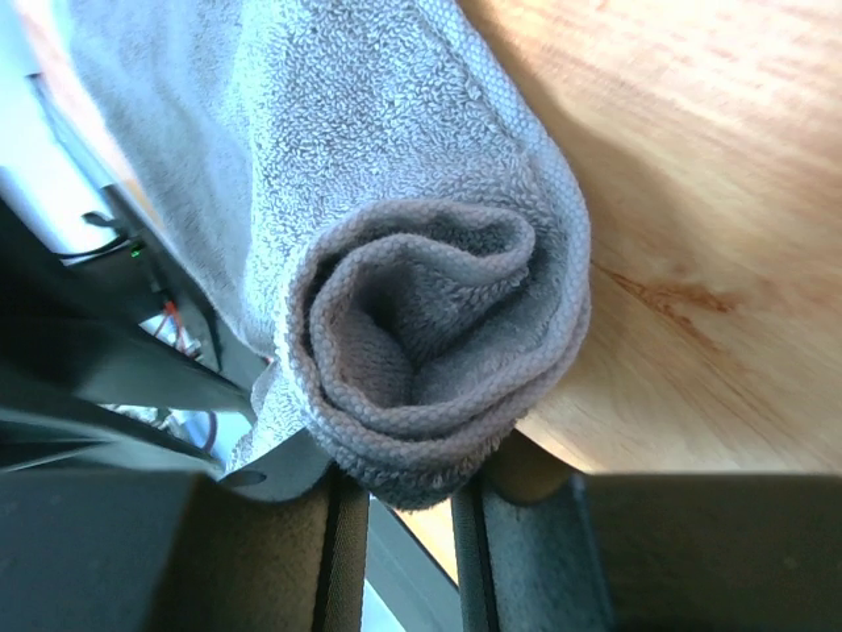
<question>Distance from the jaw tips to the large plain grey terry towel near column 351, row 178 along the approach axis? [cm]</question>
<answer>2.4cm.</answer>
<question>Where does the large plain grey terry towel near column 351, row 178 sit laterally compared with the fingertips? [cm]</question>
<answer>1.4cm left.</answer>
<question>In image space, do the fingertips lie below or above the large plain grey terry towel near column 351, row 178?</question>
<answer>Below.</answer>
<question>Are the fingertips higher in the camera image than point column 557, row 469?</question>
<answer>Yes.</answer>
